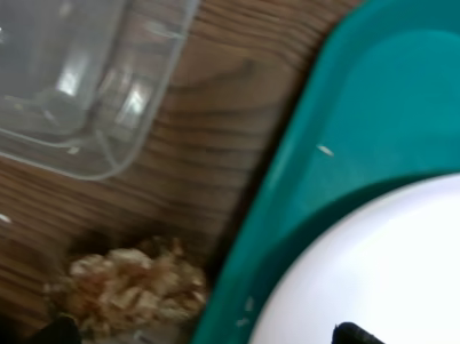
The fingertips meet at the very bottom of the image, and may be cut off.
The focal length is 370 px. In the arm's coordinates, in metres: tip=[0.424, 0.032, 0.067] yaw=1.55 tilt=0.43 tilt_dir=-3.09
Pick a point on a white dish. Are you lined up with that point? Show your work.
White dish: at (441, 268)
Going straight down, the gripper lands at: (209, 280)
Offset right in the image ≈ 0.100 m
Offset up in the image ≈ 0.006 m
Image right, in the arm's axes = (cos(yaw), sin(yaw)) = (cos(1.55), sin(1.55)) = (0.021, 1.000)
Image up, in the arm's axes = (-sin(yaw), cos(yaw)) = (-1.000, 0.021)
Move = offset right × image right + offset up × image up = 0.100 × (0.021, 1.000) + 0.006 × (-1.000, 0.021) = (-0.004, 0.100) m
New position = tip + move = (0.424, 0.032) + (-0.004, 0.100) = (0.420, 0.132) m
Length of the move = √((-0.004)² + 0.100²) = 0.100 m
Lined up (within 0.02 m)? 0.100 ≥ 0.02, so no
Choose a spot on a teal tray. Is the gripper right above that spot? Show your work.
Teal tray: at (438, 93)
Going straight down, the gripper lands at: (209, 280)
Offset right in the image ≈ 0.096 m
Offset up in the image ≈ 0.081 m
Image right, in the arm's axes = (cos(yaw), sin(yaw)) = (cos(1.55), sin(1.55)) = (0.021, 1.000)
Image up, in the arm's axes = (-sin(yaw), cos(yaw)) = (-1.000, 0.021)
Move = offset right × image right + offset up × image up = 0.096 × (0.021, 1.000) + 0.081 × (-1.000, 0.021) = (-0.079, 0.098) m
New position = tip + move = (0.424, 0.032) + (-0.079, 0.098) = (0.345, 0.130) m
Length of the move = √((-0.079)² + 0.098²) = 0.126 m
Lined up (within 0.02 m)? 0.126 ≥ 0.02, so no
